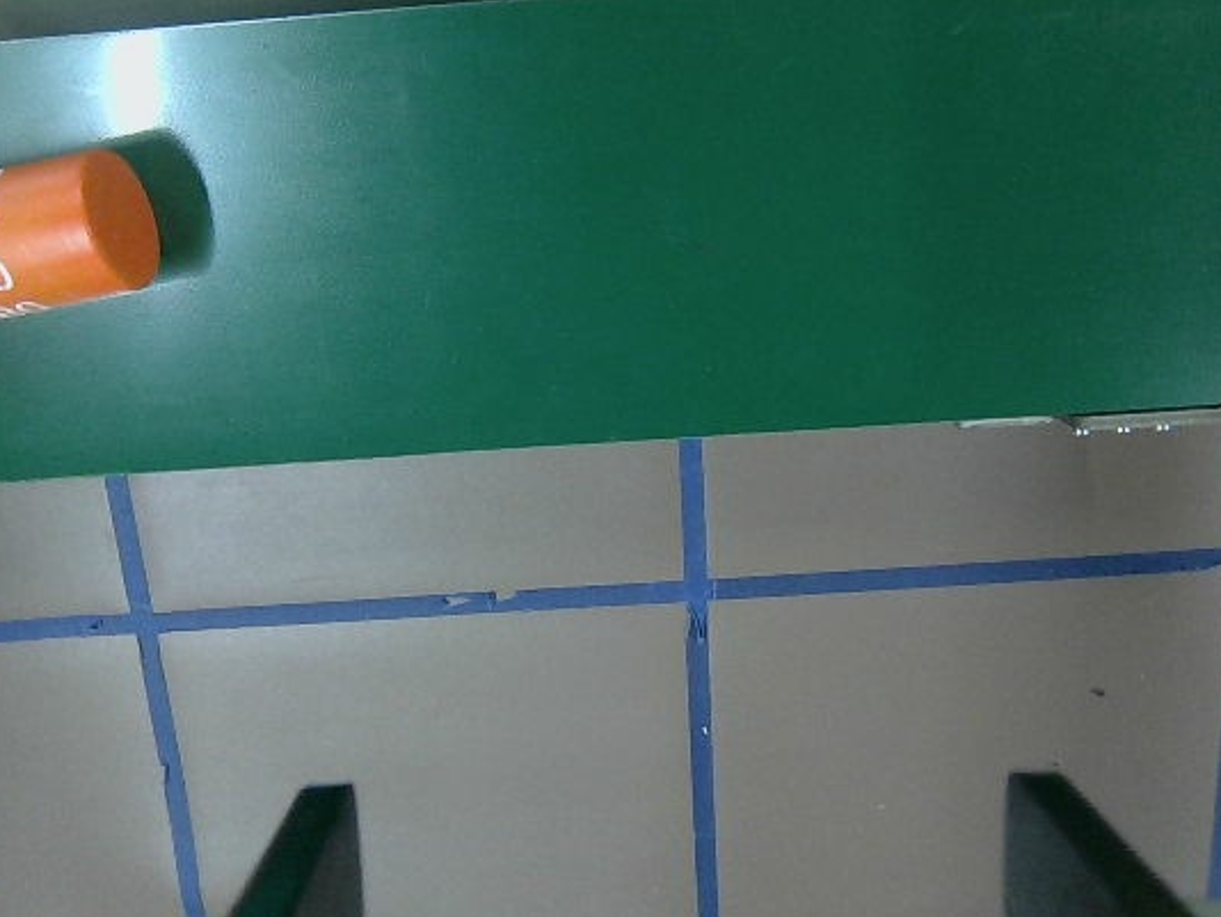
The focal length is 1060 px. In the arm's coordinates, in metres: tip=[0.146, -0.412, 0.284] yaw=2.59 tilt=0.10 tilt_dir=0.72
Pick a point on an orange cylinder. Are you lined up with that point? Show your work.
Orange cylinder: at (30, 236)
Spot straight below the gripper: (648, 426)
Error right in the image ≈ -0.195 m
Error up in the image ≈ 0.084 m
Image right, in the arm's axes = (cos(yaw), sin(yaw)) = (cos(2.59), sin(2.59)) = (-0.852, 0.524)
Image up, in the arm's axes = (-sin(yaw), cos(yaw)) = (-0.524, -0.852)
Move = error right · image right + error up · image up = -0.195 · (-0.852, 0.524) + 0.084 · (-0.524, -0.852) = (0.122, -0.174) m
New position = tip + move = (0.146, -0.412) + (0.122, -0.174) = (0.268, -0.586) m
Distance to move = √(0.122² + (-0.174)²) = 0.213 m
Lined up (within 0.02 m)? 0.213 ≥ 0.02, so no
